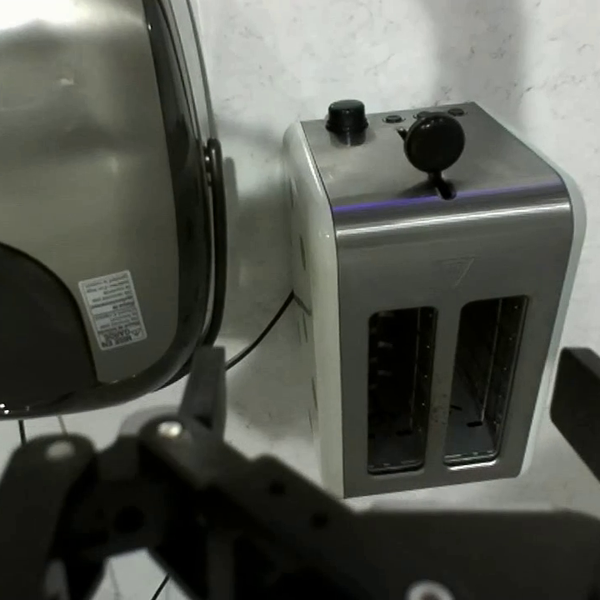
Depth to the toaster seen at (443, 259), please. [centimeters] approx. 33.1 centimeters
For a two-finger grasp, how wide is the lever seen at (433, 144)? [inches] approx. 1.3 inches
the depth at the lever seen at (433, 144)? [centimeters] approx. 32.7 centimeters
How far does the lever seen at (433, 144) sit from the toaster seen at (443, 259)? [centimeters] approx. 6.2 centimeters
